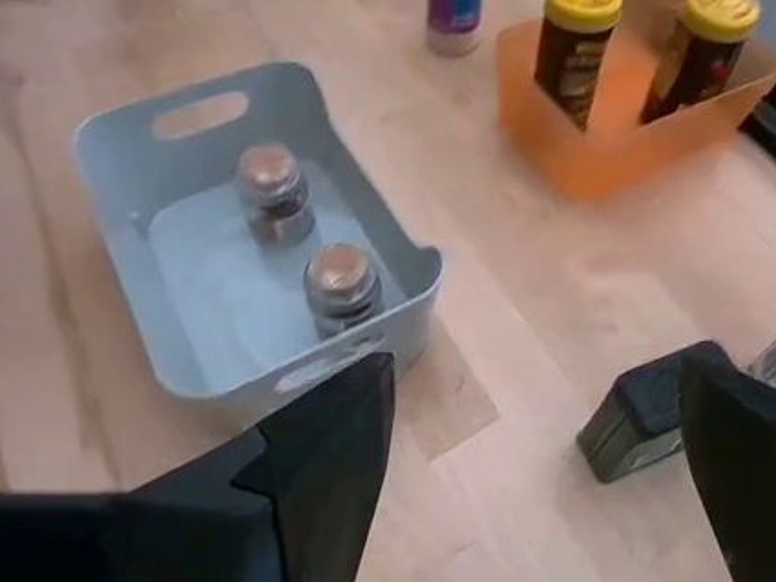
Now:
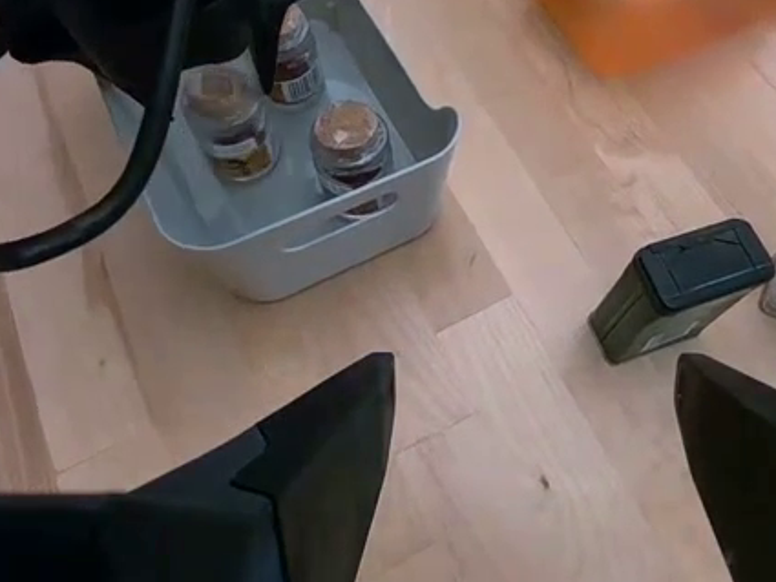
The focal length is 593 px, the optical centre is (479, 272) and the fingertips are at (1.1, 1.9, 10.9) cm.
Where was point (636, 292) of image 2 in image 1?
[619, 418]
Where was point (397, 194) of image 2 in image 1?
[388, 332]
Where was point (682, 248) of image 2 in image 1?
[660, 372]
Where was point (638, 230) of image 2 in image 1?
[617, 348]
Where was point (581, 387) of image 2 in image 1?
[573, 510]
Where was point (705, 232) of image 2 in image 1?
[679, 356]
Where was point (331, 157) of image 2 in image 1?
[324, 298]
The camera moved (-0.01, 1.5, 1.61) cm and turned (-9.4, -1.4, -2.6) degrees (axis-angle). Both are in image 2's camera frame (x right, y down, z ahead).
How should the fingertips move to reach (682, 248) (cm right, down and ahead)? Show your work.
In image 1: (660, 372)
Lens distortion: small
Without the rotation = (660, 372) rotated by (9.4, 1.4, 2.6) degrees = (671, 283)
Shift in y = 283 - 248 = 35 px
Pixels from centre = 283 - 272 = 11 px
Depth = (focal length * move down - pixels from centre * move ahead) / shift = (593 * 1.5 - 11 * 1.61) / 35 = (889.5 - 17.71) / 35 = 871.79 / 35 = 24.9 cm
Right of the camera = (x - centre x) * depth / focal length = (682 - 479) * 24.9 / 593 = 8.5 cm
Down from the camera = (y - centre y) * depth / focal length = (248 - 272) * 24.9 / 593 = -1.0 cm
From the fingertips = (right, down, depth) - fingertips = (8.5, -1.0, 24.9) - (1.1, 1.9, 10.9) = (7.4, -2.9, 14.0) cm
Between the fingers? no
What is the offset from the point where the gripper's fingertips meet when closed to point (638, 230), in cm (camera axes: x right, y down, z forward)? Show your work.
In image 1: (617, 348)
Lens distortion: small
Without the rotation = (617, 348) rotated by (9.4, 1.4, 2.6) degrees = (630, 257)
Shift in y = 257 - 230 = 27 px
Pixels from centre = 257 - 272 = -15 px
Depth = (focal length * move down - pixels from centre * move ahead) / shift = (593 * 1.5 - (-15) * 1.61) / 27 = (889.5 - (-24.15)) / 27 = 913.65 / 27 = 33.8 cm
Right of the camera = (x - centre x) * depth / focal length = (638 - 479) * 33.8 / 593 = 9.1 cm
Down from the camera = (y - centre y) * depth / focal length = (230 - 272) * 33.8 / 593 = -2.4 cm
From the fingertips = (right, down, depth) - fingertips = (9.1, -2.4, 33.8) - (1.1, 1.9, 10.9) = (8.0, -4.3, 22.9) cm
Between the fingers? no
